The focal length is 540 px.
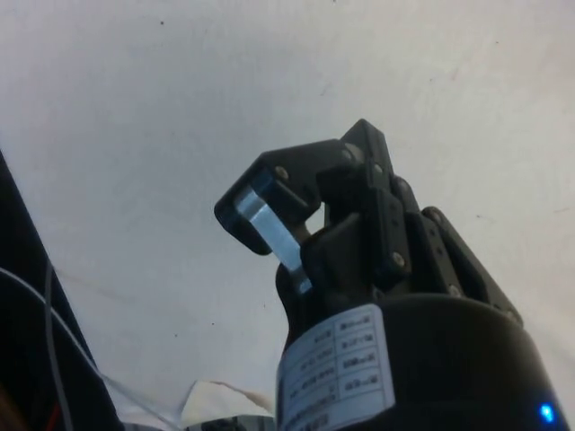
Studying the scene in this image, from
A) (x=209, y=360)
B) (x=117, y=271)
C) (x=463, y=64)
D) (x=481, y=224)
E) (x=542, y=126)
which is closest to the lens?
(x=463, y=64)

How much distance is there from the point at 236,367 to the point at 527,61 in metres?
0.500

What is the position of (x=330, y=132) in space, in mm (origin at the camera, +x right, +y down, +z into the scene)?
(35, -79, 463)

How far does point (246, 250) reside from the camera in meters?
0.571

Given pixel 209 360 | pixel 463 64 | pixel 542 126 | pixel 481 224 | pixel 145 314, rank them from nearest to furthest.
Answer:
pixel 463 64
pixel 542 126
pixel 481 224
pixel 145 314
pixel 209 360

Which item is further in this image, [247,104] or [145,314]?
[145,314]

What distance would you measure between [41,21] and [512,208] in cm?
42.7

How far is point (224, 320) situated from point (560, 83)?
42.9 centimetres

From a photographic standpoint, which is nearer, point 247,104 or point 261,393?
point 247,104

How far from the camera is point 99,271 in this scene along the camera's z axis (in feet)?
1.996

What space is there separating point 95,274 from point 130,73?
0.262m

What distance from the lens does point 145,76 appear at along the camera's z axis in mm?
439

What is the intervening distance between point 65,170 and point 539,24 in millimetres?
414

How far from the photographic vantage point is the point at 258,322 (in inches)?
25.64

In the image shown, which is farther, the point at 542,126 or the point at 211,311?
the point at 211,311

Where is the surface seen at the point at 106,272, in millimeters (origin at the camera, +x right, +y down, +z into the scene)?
(-203, 52, 609)

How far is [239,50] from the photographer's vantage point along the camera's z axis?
0.418 meters

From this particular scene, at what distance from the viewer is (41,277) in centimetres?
67.7

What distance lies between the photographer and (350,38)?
406 millimetres

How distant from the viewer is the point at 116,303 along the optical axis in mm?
644

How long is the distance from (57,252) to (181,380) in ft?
0.853

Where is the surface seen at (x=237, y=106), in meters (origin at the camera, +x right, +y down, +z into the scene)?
(-0.043, -0.098, 0.452)

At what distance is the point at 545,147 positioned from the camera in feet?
1.514
